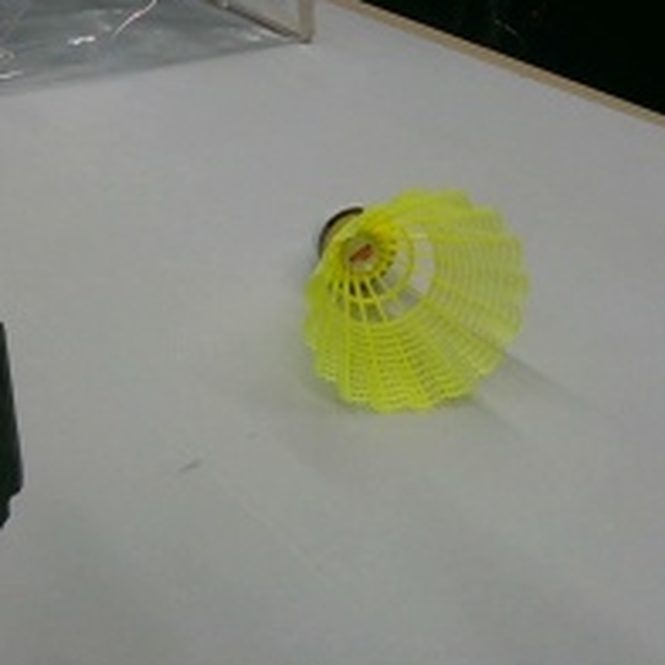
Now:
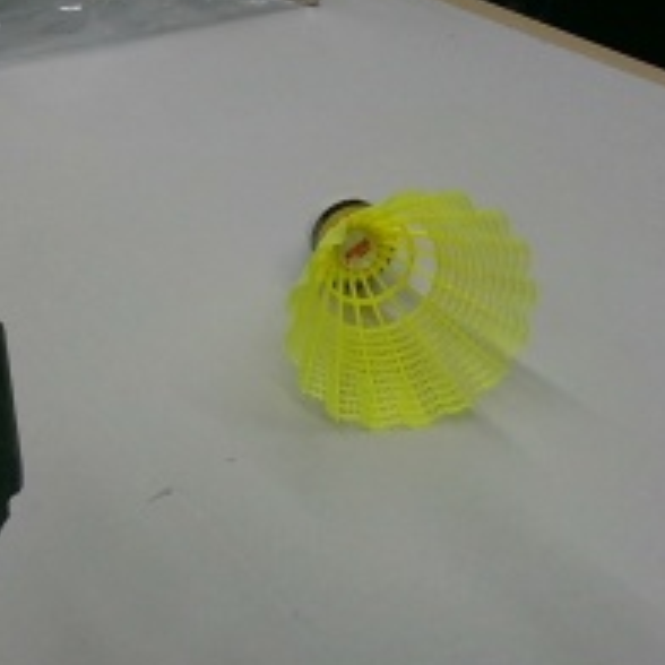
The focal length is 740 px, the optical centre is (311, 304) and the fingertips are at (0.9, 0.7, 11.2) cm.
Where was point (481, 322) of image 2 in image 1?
[477, 314]
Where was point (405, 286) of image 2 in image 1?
[405, 286]
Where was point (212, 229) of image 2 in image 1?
[222, 237]
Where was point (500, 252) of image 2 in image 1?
[494, 249]
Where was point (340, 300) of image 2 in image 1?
[347, 299]
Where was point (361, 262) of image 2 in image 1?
[364, 266]
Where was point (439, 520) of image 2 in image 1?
[445, 490]
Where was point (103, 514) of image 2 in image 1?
[132, 483]
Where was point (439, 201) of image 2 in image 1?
[438, 202]
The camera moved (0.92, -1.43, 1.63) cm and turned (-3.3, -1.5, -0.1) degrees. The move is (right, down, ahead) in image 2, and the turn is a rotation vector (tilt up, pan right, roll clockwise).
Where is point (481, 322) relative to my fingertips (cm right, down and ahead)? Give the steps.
Match in image 1: (477, 314)
Lens distortion: small
With the camera's turn undone = (477, 314) rotated by (3.3, 1.5, 0.1) degrees = (498, 272)
Disparity in y = 272 - 322 = -50 px
Pixels from centre = 272 - 304 = -32 px
Depth = (focal length * move down - pixels from centre * move ahead) / disparity = (740 * (-1.43) - (-32) * 1.63) / (-50) = (-1058.2 - (-52.16)) / (-50) = -1006.04 / (-50) = 20.1 cm
Right of the camera = (x - centre x) * depth / focal length = (481 - 311) * 20.1 / 740 = 4.6 cm
Down from the camera = (y - centre y) * depth / focal length = (322 - 304) * 20.1 / 740 = 0.5 cm
Offset = (right, down, depth) - fingertips = (4.6, 0.5, 20.1) - (0.9, 0.7, 11.2) = (3.7, -0.2, 8.9) cm
Between the fingers? no
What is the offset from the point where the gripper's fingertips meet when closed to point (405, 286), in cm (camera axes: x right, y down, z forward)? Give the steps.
Match in image 1: (405, 286)
Lens distortion: small
With the camera's turn undone = (405, 286) rotated by (3.3, 1.5, 0.1) degrees = (425, 243)
Disparity in y = 243 - 286 = -43 px
Pixels from centre = 243 - 304 = -61 px
Depth = (focal length * move down - pixels from centre * move ahead) / disparity = (740 * (-1.43) - (-61) * 1.63) / (-43) = (-1058.2 - (-99.43)) / (-43) = -958.77 / (-43) = 22.3 cm
Right of the camera = (x - centre x) * depth / focal length = (405 - 311) * 22.3 / 740 = 2.8 cm
Down from the camera = (y - centre y) * depth / focal length = (286 - 304) * 22.3 / 740 = -0.5 cm
Offset = (right, down, depth) - fingertips = (2.8, -0.5, 22.3) - (0.9, 0.7, 11.2) = (1.9, -1.2, 11.1) cm
Between the fingers? no
